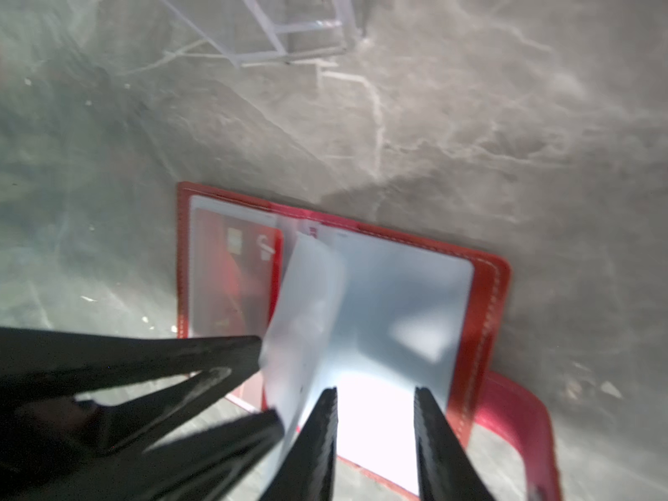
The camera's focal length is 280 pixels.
Operator: What is the depth gap between the gripper fingertips and the blank page at column 404, row 294, along the approach direction only, in centimeters? Reply in plain English.
Robot: It's 2.9 cm.
Operator: how far is the red credit card at column 232, row 269 off the gripper line vertically in the hand cam
Use centimeters. Reply in plain English.
Robot: A correction of 1.2 cm up.
Operator: Distance and direction, both horizontal and vertical, from the gripper's aim to the blank page at column 404, row 294, in centimeters? Reply in plain English.
Robot: 1.4 cm to the right and 2.1 cm up.
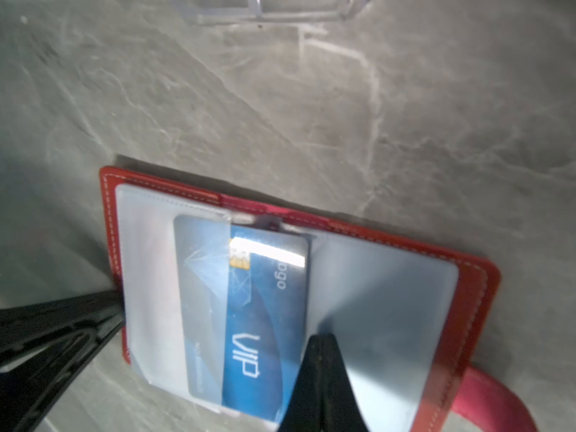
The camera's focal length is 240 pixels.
Operator: What is the depth gap between the gripper fingertips and the blue card at column 258, row 318, along the approach direction only, in centimeters? Reply in plain English.
Robot: It's 0.8 cm.
Operator: how far is the red strap at column 483, row 396 off the gripper line vertically in the hand cam
Use centimeters. Reply in plain English.
Robot: A correction of 0.7 cm down.
Operator: Distance and direction, both horizontal and vertical, from the gripper's aim to the blue card at column 258, row 318, in centimeters? Reply in plain English.
Robot: 2.4 cm to the left and 0.6 cm up.
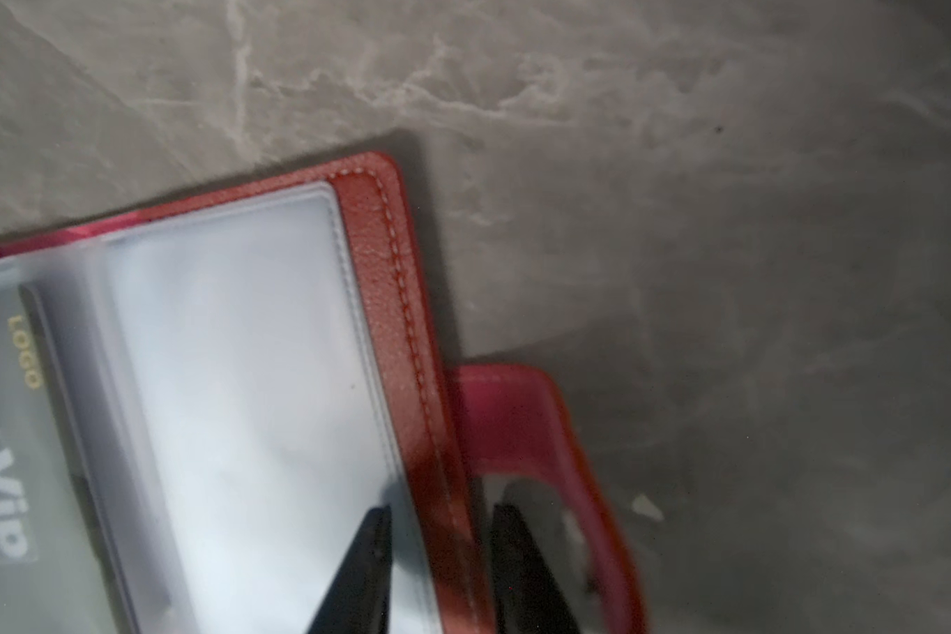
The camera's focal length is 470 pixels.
Operator: What is the depth gap between the gripper fingertips and the snap strap at column 536, row 438, along the approach direction only, in centimeters? Reply in plain English.
Robot: It's 0.6 cm.
Operator: how far is the snap strap at column 536, row 438 off the gripper line vertically in the hand cam
Use centimeters. Reply in plain English.
Robot: A correction of 1.8 cm up.
